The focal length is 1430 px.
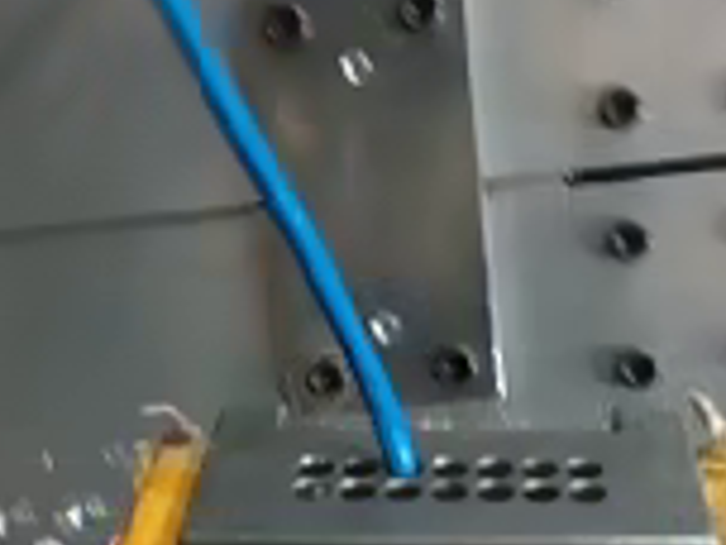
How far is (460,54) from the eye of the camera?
350mm

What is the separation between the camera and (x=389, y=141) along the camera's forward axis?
14.03 inches

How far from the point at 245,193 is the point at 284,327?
0.035m

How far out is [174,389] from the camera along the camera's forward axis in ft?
1.197

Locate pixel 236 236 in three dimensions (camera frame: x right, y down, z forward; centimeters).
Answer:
(-3.2, -0.9, 36.9)

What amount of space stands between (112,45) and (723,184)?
15.5 cm

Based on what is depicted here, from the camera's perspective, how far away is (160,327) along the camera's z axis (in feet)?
1.216

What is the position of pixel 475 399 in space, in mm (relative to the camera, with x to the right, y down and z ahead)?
(28, 31, 355)

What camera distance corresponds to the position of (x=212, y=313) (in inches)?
14.53

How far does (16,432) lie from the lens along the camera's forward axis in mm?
375

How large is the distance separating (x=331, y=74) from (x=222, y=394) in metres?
0.084

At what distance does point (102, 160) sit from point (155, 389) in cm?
5.9

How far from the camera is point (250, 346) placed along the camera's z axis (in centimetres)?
36.5

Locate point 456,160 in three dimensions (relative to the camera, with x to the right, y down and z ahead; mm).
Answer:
(23, -27, 353)

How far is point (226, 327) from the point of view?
1.208ft

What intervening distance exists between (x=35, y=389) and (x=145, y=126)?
0.239 feet

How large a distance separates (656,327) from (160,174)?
130 millimetres

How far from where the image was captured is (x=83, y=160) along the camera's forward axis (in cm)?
37.4
